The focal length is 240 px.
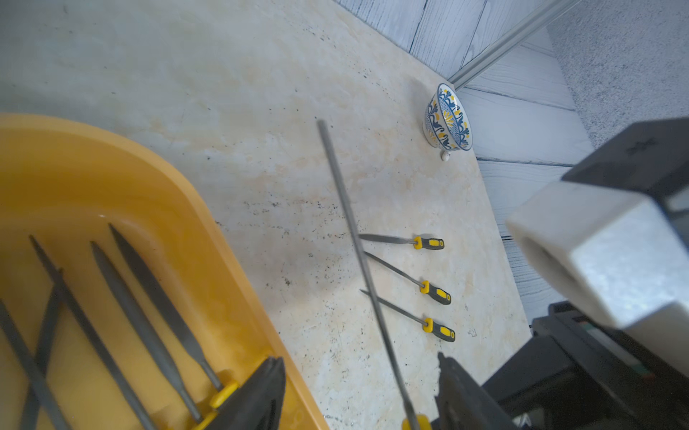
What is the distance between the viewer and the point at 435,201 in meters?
0.441

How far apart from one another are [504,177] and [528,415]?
68.6cm

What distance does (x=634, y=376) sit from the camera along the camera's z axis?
8.7 centimetres

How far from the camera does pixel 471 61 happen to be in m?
0.642

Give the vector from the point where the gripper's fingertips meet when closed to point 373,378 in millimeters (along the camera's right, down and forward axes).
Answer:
(23, 97, 148)

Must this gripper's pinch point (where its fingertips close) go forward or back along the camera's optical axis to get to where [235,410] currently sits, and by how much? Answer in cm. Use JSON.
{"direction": "back", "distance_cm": 3.1}

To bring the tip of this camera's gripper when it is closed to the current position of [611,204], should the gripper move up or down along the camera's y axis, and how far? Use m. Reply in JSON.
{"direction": "up", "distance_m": 0.054}

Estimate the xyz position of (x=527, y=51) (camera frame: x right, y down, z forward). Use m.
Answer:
(0.434, -0.394, 0.588)

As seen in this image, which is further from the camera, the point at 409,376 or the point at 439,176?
the point at 439,176

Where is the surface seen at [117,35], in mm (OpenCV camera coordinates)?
(-167, -126, 173)

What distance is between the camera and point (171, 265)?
0.152m

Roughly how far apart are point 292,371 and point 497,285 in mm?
552

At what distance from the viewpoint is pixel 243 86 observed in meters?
0.233

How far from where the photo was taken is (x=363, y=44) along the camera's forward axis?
41.5 cm

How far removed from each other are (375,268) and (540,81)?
64.7 centimetres

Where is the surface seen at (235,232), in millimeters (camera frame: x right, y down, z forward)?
(-91, 7, 191)

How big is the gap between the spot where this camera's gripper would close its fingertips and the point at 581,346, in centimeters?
9.7

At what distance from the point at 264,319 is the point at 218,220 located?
95 mm

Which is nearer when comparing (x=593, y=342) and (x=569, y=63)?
(x=593, y=342)

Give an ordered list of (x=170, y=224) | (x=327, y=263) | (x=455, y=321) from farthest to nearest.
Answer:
(x=455, y=321)
(x=327, y=263)
(x=170, y=224)

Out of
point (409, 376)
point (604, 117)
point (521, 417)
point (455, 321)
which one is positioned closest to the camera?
point (521, 417)

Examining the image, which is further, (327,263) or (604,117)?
(604,117)

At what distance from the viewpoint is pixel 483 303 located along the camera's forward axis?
467mm

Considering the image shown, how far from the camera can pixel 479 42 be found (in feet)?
2.009

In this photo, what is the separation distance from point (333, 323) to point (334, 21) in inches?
16.11

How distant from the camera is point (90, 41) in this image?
0.531ft

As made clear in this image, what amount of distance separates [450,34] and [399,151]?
1.208 feet
